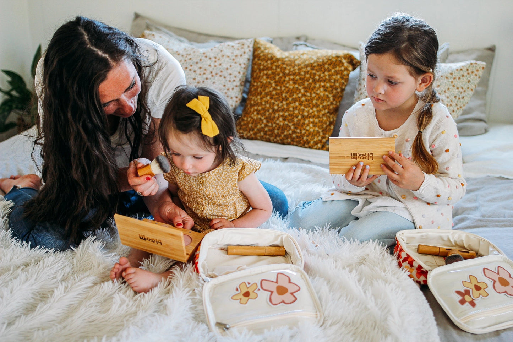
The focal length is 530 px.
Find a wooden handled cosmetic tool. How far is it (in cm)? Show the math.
Pixel: (256, 250)
Opposite edges: (227, 250), (286, 251)
Apparent size = √((286 - 227)² + (251 - 250)²) = 59 px
Physical size ≈ 12.0 cm
Depth = focal length · physical size / apparent size = 530 · 12.0 / 59 = 107.8 cm
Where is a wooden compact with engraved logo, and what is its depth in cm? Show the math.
Pixel: (158, 237)
Opposite edges: (116, 225), (197, 248)
Apparent size = √((197 - 116)² + (248 - 225)²) = 84 px
Physical size ≈ 16.3 cm
Depth = focal length · physical size / apparent size = 530 · 16.3 / 84 = 102.8 cm
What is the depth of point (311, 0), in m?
1.834
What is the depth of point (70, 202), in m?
1.137
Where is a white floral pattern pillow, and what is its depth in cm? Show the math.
Pixel: (445, 82)
Opposite edges: (358, 79), (477, 83)
Apparent size = √((477 - 358)² + (83 - 79)²) = 119 px
Physical size ≈ 34.9 cm
Depth = focal length · physical size / apparent size = 530 · 34.9 / 119 = 155.4 cm
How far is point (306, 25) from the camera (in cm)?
187.2
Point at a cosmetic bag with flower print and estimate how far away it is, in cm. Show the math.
Pixel: (255, 282)
Opposite edges: (196, 255), (321, 314)
Apparent size = √((321 - 196)² + (314 - 255)²) = 138 px
Physical size ≈ 25.3 cm
Depth = focal length · physical size / apparent size = 530 · 25.3 / 138 = 97.2 cm
